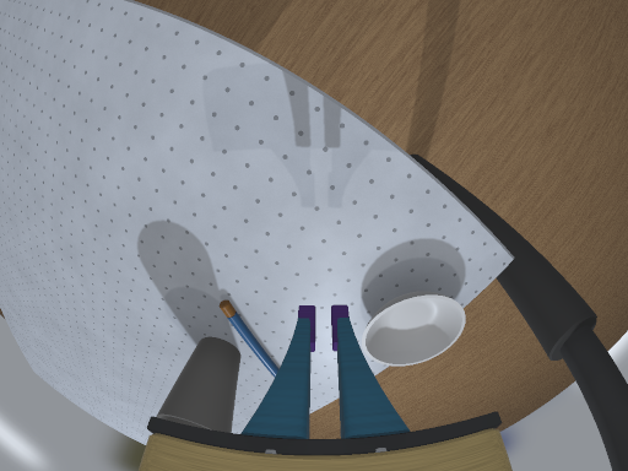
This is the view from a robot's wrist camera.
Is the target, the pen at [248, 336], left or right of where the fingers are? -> Left, judging by the image.
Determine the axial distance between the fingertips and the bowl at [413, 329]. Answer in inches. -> Looks like 2.0 in.
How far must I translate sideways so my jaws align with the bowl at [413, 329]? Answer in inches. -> Around 3.3 in right.
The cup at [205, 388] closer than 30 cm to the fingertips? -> Yes
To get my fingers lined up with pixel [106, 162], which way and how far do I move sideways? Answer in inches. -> That's 6.5 in left.
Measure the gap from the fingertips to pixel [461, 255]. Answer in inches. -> Approximately 4.8 in.
